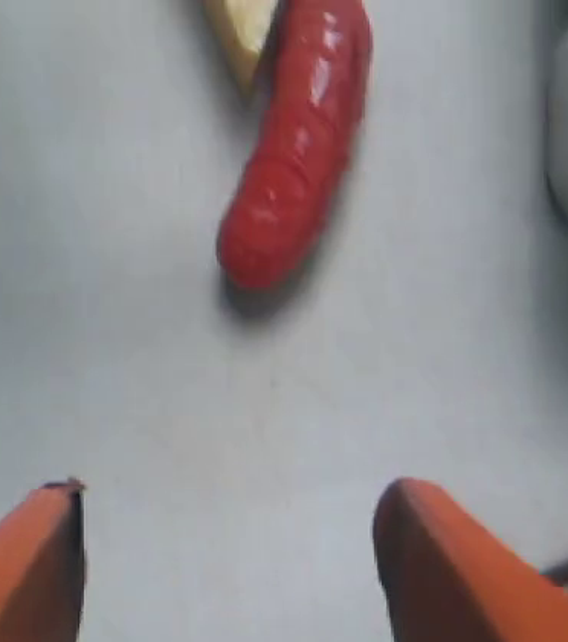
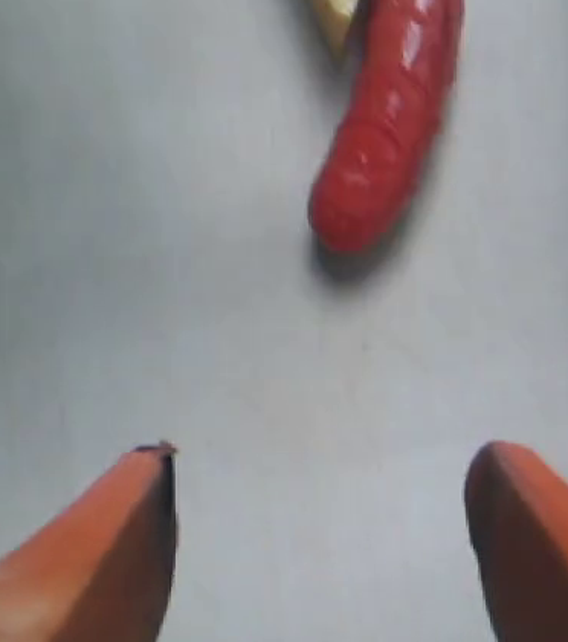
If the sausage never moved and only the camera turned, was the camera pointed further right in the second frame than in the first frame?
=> no
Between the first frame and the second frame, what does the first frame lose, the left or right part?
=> left
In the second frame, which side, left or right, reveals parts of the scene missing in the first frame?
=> left
